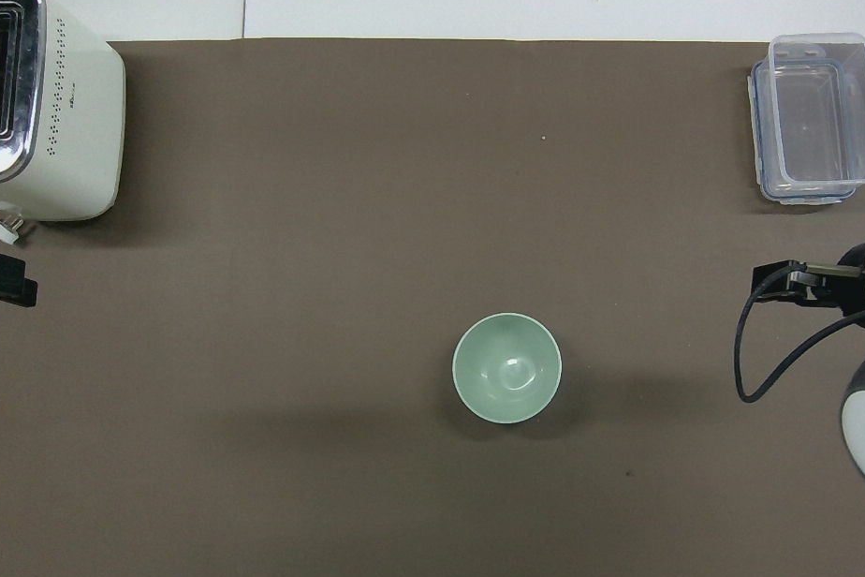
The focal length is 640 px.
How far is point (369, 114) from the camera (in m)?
0.889
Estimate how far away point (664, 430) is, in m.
0.841
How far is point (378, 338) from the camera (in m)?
0.854
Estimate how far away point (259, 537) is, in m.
0.819
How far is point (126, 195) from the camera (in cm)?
87.4
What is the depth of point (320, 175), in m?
0.882
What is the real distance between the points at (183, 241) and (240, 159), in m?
0.135
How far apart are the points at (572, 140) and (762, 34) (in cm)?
31.1
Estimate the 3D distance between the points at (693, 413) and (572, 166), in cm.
37.0
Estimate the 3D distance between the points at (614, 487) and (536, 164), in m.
0.446
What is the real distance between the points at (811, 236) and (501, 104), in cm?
46.1
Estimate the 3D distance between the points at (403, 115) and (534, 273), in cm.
28.5
